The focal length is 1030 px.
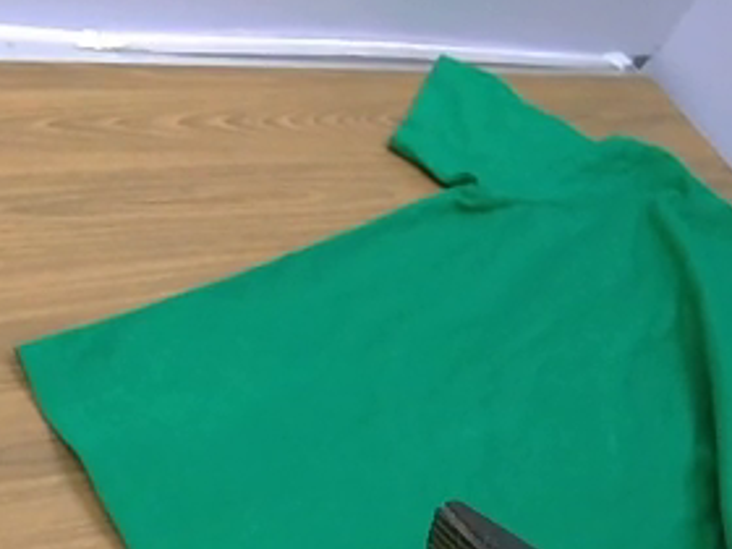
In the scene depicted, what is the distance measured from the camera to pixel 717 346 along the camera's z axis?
732mm

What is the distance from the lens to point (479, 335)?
65.7 cm

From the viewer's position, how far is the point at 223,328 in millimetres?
574

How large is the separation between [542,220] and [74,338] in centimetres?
37.6

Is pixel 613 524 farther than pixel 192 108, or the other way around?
pixel 192 108

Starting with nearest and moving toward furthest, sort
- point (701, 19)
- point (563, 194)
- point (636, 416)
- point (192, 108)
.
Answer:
point (636, 416) < point (192, 108) < point (563, 194) < point (701, 19)

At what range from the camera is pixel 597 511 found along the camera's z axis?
58.9 cm

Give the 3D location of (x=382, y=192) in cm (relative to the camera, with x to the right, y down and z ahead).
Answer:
(0.9, -5.5, 72.8)

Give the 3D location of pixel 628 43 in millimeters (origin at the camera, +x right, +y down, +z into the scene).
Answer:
(240, -212, 1041)

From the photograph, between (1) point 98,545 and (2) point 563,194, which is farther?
(2) point 563,194

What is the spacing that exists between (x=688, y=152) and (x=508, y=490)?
18.78 inches

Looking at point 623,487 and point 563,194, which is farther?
point 563,194

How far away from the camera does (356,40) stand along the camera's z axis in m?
0.864

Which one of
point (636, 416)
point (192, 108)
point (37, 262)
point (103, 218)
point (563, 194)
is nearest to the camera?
point (37, 262)

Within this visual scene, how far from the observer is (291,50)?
82.1 centimetres

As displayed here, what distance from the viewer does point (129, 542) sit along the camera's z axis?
45.2cm

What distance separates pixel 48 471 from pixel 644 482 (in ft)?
1.150

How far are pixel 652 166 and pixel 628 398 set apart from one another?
27.4cm

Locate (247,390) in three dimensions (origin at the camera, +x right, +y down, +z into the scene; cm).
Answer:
(-6.4, 6.3, 54.8)

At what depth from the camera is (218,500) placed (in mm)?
490

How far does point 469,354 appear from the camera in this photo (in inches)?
25.22

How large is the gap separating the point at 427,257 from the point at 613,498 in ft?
0.632

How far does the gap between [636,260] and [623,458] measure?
0.201 meters
